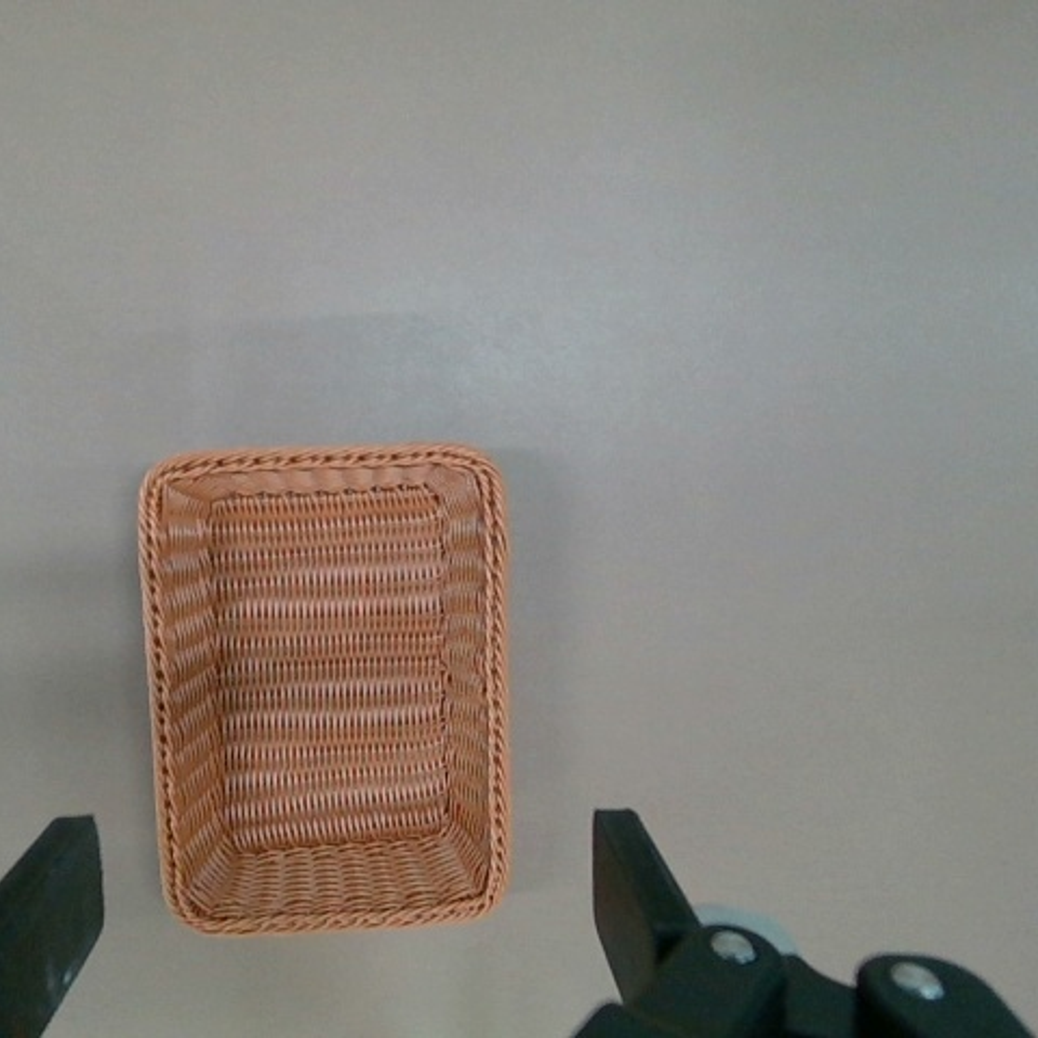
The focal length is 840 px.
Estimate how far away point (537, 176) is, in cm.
58.9
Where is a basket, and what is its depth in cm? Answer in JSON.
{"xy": [323, 584], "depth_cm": 61.7}
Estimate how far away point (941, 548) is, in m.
0.630
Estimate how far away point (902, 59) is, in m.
0.588
